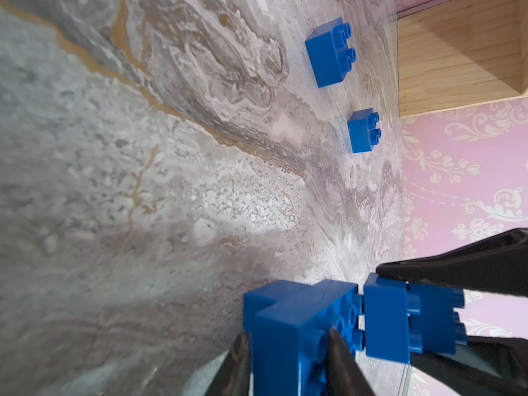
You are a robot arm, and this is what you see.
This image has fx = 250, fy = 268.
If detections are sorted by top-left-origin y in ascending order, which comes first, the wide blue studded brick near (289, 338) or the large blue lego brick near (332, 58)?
the large blue lego brick
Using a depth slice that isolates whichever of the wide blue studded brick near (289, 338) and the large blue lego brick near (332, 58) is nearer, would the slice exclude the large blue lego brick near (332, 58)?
yes
